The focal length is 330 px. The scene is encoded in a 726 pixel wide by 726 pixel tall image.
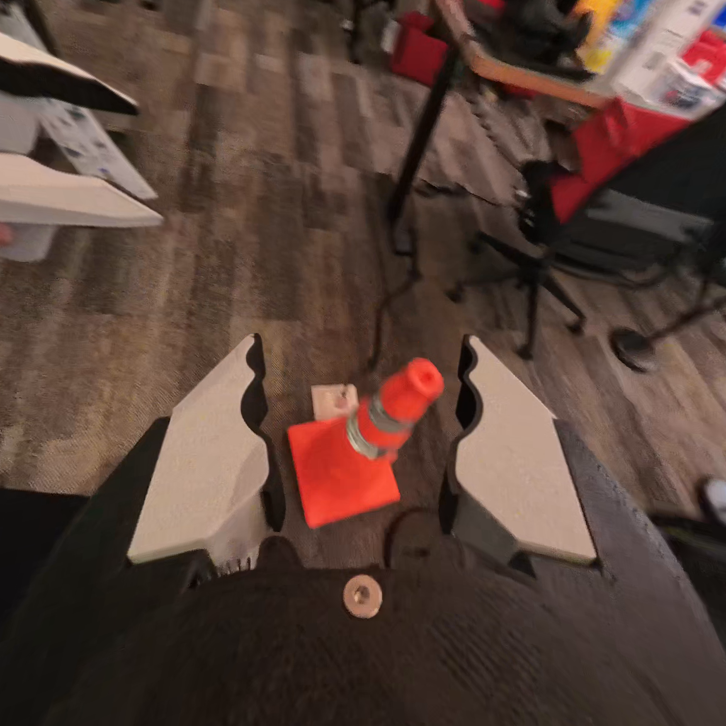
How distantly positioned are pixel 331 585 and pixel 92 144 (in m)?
1.371

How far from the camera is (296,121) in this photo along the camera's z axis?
1.872m

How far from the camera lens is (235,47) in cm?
207.5

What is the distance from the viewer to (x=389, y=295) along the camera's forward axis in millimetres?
1449

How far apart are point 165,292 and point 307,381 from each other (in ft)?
1.965

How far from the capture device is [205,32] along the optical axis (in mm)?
2073

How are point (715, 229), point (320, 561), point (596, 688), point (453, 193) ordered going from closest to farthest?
1. point (596, 688)
2. point (320, 561)
3. point (715, 229)
4. point (453, 193)

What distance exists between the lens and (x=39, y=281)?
1093 millimetres

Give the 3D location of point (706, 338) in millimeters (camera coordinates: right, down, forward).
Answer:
(1931, -136, 1884)

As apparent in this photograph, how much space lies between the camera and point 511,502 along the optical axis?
0.067 metres

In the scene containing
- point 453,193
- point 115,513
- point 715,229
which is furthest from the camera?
point 453,193

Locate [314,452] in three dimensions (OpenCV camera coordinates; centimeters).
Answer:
(-14.7, 27.2, 101.3)

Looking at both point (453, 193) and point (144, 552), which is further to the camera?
point (453, 193)

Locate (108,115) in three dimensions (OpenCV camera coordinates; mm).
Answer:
(-1158, -1124, 1522)

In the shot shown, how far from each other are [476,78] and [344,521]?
3.472m

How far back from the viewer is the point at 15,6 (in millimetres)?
748

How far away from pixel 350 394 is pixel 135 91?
1874 mm

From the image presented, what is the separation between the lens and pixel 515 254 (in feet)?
5.026

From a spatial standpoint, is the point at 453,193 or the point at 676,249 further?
the point at 453,193

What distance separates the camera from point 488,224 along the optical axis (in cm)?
186.8

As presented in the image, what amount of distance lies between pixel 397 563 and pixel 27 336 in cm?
129.1

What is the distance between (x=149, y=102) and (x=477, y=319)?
6.247 ft
